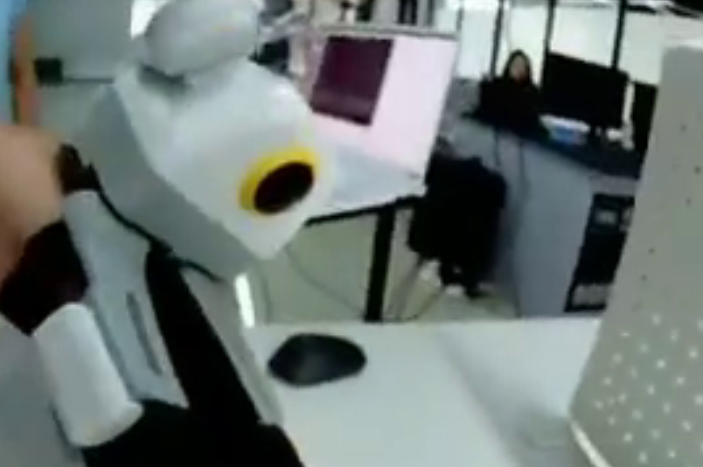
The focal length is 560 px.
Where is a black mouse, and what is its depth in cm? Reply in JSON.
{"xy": [308, 358], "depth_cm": 54.3}
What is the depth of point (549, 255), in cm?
238.6
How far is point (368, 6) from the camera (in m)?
3.727
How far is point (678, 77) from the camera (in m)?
0.348
